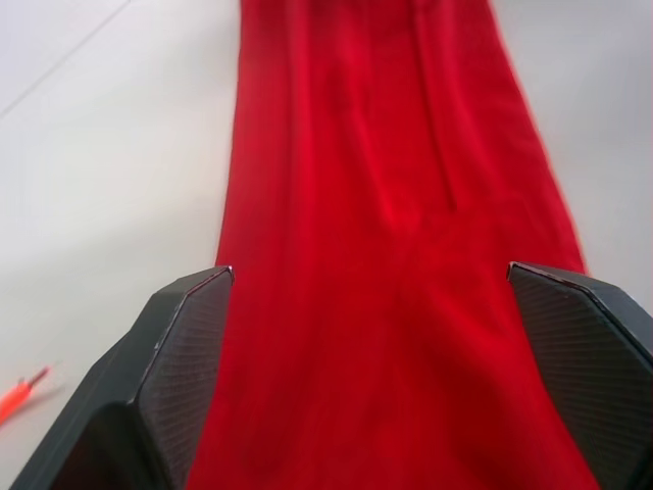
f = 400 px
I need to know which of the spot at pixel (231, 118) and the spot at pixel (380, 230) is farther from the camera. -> the spot at pixel (231, 118)
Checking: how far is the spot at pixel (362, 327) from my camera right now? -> ~15.3 centimeters
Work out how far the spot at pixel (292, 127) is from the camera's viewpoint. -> ~21.2 centimeters
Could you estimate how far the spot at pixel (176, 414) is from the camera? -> ~6.4 centimeters
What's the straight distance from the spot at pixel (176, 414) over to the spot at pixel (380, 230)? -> ~12.3 centimeters
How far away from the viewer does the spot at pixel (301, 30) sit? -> ~25.1 centimeters
